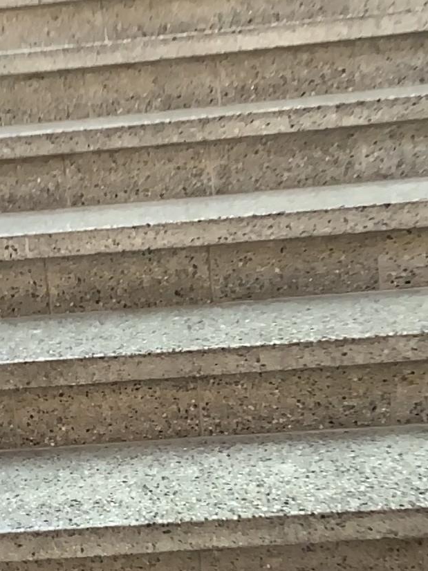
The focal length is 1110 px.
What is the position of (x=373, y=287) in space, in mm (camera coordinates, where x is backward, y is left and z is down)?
(-1997, -286, 6)

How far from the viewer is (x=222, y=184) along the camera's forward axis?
2288 mm

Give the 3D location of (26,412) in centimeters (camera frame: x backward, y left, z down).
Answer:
(-179, 31, 21)

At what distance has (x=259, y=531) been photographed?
1486 mm

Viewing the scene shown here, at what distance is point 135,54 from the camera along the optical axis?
8.42 feet

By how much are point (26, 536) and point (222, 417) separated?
401 millimetres

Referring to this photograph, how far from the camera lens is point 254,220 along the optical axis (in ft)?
6.68

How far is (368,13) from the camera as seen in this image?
264cm

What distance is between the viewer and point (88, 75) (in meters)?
2.62

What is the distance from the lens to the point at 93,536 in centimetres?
151

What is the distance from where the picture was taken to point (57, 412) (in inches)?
70.5

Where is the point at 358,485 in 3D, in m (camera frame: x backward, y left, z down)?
(-1.52, -0.20, 0.28)

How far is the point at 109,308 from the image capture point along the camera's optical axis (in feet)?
6.69
